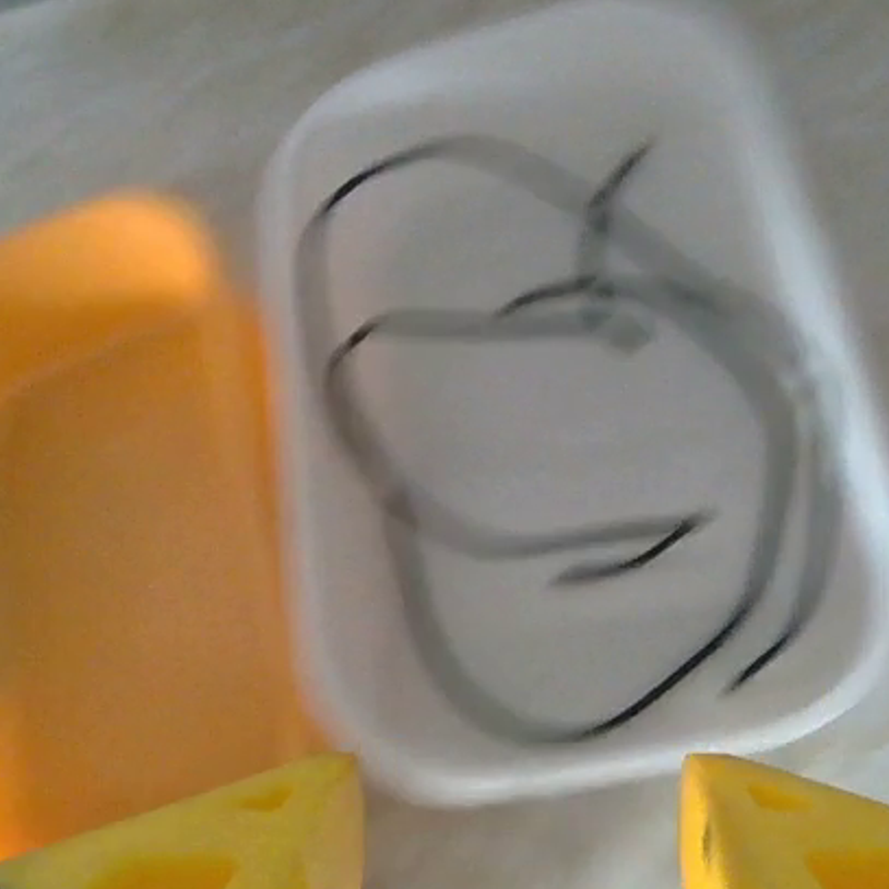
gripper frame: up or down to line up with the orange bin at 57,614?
Move the gripper down.
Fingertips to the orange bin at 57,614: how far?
It's 29.5 centimetres.
